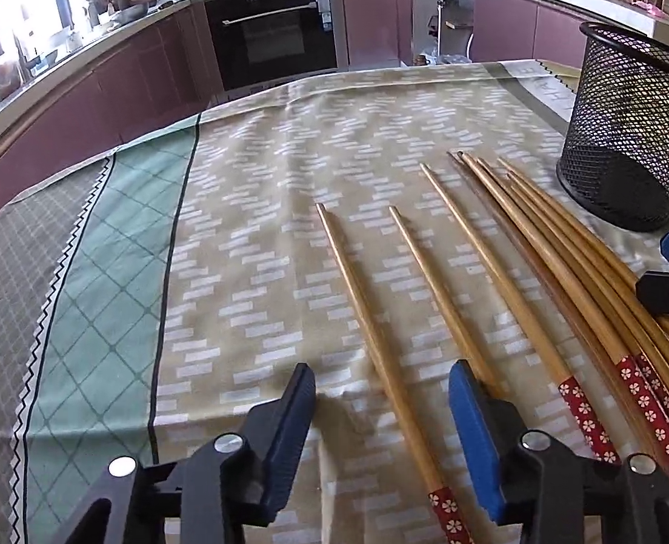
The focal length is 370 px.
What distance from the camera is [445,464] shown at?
10.5cm

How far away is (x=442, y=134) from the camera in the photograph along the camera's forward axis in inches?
9.32

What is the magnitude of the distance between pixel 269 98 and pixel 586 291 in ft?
0.930

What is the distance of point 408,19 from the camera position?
5.992ft

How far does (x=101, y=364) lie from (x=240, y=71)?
2421 millimetres

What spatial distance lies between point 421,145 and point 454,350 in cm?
14.9

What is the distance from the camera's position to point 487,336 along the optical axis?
134 millimetres

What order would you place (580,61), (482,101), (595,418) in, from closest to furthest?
(595,418)
(482,101)
(580,61)

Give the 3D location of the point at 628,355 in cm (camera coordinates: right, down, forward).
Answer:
(11.1, 3.2, 10.7)

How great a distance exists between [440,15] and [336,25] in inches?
31.64

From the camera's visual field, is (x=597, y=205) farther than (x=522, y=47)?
No

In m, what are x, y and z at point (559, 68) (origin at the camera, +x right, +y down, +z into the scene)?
(0.234, -0.224, 0.305)

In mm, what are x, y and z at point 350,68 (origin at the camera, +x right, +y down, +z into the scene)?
(72, -1343, 2207)

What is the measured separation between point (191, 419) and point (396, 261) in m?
0.110

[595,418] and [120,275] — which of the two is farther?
[120,275]

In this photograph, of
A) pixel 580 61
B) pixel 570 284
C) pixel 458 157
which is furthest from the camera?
pixel 580 61

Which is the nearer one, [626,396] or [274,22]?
[626,396]

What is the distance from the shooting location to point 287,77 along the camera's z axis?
2194mm

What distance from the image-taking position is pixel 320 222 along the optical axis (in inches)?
7.48

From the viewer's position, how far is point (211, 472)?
69 mm

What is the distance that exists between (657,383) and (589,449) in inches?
1.59

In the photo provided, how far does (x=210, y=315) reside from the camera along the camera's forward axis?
159mm

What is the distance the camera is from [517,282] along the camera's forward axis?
0.148 metres
